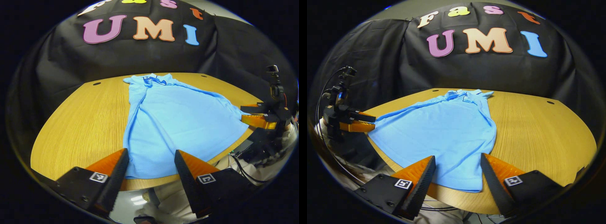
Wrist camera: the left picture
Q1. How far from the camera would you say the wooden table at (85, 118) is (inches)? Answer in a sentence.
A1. From the viewpoint of this photo, the wooden table at (85, 118) is 8.9 in away.

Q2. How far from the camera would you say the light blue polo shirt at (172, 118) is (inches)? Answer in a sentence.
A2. From the viewpoint of this photo, the light blue polo shirt at (172, 118) is 8.6 in away.

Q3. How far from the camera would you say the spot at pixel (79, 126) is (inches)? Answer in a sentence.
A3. From the viewpoint of this photo, the spot at pixel (79, 126) is 7.8 in away.

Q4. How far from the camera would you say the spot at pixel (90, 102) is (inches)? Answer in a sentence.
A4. From the viewpoint of this photo, the spot at pixel (90, 102) is 12.0 in away.

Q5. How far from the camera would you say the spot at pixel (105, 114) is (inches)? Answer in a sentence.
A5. From the viewpoint of this photo, the spot at pixel (105, 114) is 9.5 in away.

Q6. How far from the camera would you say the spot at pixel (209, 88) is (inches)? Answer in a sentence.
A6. From the viewpoint of this photo, the spot at pixel (209, 88) is 16.7 in away.

